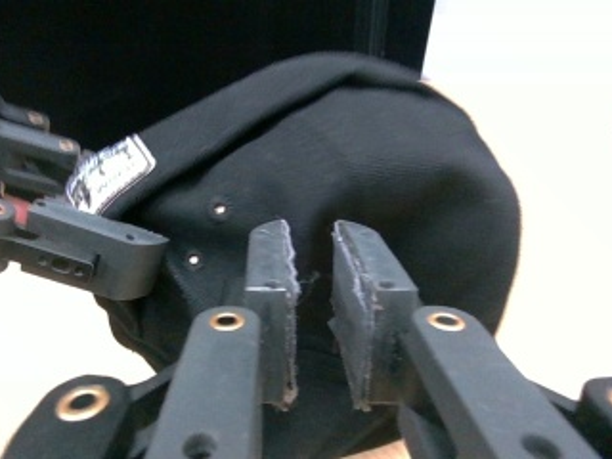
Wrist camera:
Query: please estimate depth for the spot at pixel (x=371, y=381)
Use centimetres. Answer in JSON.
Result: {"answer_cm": 7.9}
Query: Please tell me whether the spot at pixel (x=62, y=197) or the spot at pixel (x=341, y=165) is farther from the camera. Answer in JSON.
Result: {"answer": "spot at pixel (x=62, y=197)"}
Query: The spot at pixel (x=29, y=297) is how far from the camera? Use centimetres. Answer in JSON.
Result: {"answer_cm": 29.6}
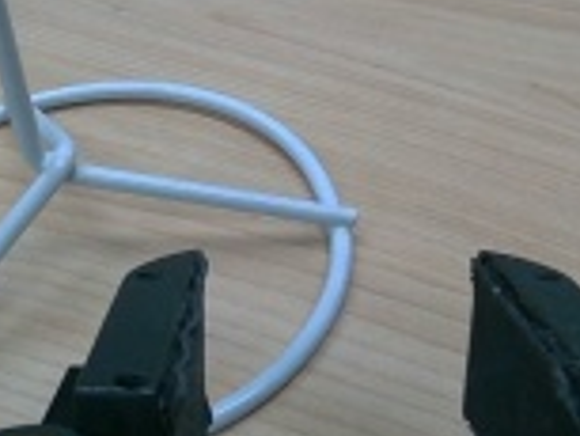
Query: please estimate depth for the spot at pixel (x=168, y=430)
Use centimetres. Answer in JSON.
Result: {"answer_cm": 7.3}
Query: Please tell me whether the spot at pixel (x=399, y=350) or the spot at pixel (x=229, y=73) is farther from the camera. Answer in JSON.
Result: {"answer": "spot at pixel (x=229, y=73)"}
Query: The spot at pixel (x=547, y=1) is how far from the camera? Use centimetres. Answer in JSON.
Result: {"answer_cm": 31.3}
